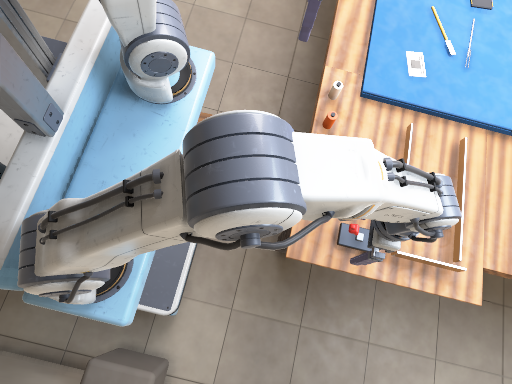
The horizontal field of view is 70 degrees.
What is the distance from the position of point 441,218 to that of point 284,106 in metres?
1.507

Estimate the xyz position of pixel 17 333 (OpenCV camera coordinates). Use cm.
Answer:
(-94.2, 55.9, 143.9)

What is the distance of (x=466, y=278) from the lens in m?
0.951

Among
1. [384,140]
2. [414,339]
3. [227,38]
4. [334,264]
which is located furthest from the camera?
[227,38]

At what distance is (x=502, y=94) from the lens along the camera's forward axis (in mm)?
1118

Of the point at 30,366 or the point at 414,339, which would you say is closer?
the point at 30,366

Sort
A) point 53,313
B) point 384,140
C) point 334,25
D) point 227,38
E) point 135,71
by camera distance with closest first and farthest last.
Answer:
point 135,71, point 384,140, point 334,25, point 53,313, point 227,38

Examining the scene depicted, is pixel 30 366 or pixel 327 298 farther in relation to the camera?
pixel 327 298

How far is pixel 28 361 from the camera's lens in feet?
4.429

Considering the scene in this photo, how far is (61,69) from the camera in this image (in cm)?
60.1

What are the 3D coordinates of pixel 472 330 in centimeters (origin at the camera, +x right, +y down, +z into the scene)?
(95.7, 61.2, 161.1)

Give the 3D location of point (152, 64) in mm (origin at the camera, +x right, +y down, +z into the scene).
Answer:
(-168, -206, 590)

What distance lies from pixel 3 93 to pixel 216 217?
1.239 ft

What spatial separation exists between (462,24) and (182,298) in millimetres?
1442

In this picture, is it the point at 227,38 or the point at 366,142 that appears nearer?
the point at 366,142

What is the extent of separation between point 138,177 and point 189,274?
4.342ft

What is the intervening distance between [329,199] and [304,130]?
5.240 ft

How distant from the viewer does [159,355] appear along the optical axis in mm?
1463

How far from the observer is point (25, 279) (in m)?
0.437

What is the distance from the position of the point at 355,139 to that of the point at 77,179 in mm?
506

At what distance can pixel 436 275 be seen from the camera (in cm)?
94.6

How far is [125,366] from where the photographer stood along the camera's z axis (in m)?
1.139

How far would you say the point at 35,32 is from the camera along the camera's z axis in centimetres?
54.7
